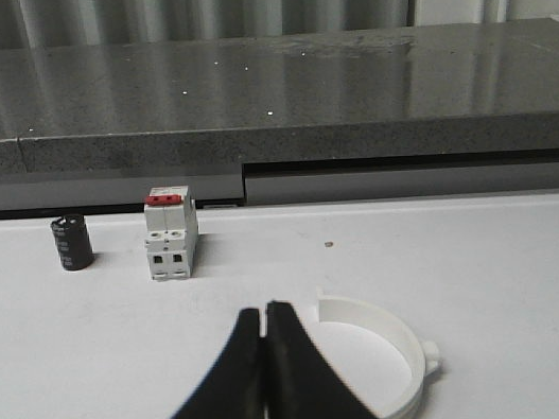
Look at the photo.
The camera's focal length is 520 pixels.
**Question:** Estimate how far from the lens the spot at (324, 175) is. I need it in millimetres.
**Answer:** Roughly 597 millimetres

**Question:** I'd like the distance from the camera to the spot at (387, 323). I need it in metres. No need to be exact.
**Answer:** Roughly 0.39 metres

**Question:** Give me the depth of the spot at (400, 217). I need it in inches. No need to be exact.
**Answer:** Roughly 22 inches

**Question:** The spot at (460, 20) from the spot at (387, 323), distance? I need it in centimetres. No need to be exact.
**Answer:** Roughly 90 centimetres

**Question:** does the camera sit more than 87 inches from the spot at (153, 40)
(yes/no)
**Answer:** No

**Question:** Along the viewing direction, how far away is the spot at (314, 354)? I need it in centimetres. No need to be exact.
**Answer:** Roughly 9 centimetres

